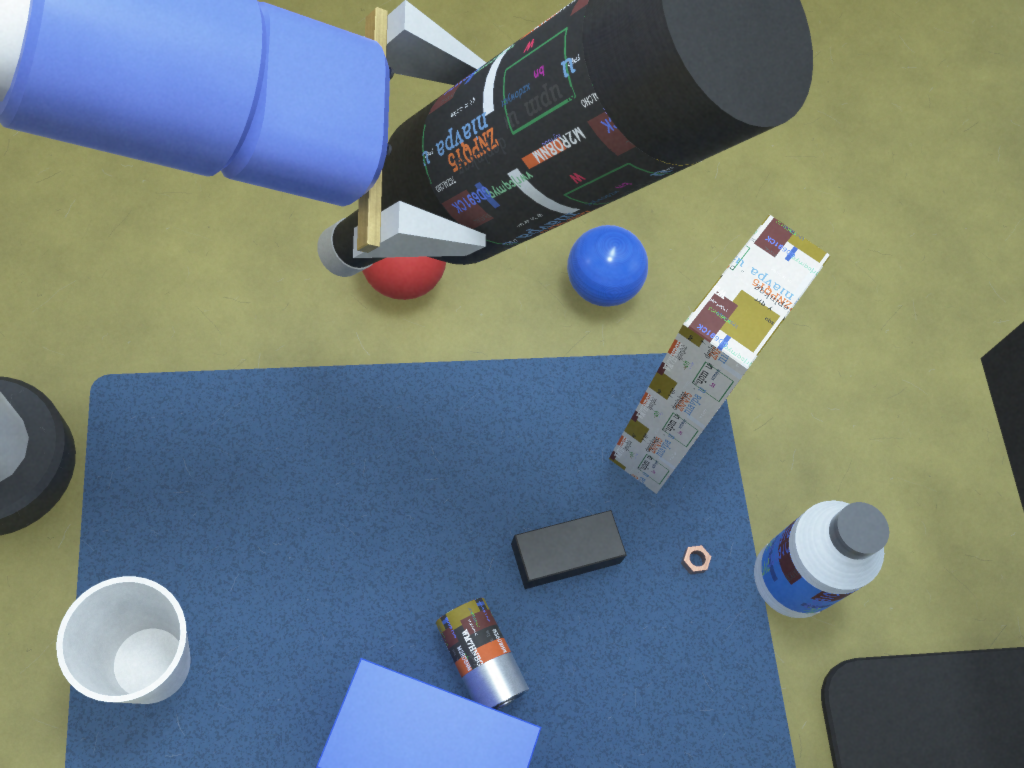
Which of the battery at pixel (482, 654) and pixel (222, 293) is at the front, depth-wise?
The battery at pixel (482, 654)

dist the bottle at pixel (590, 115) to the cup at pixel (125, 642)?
17.3 inches

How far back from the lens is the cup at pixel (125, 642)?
25.4 inches

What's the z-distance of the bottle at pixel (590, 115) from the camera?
15.4 inches

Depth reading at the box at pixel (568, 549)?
26.7 inches

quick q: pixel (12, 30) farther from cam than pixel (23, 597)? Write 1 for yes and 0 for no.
0

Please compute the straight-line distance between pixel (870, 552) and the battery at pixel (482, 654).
9.0 inches

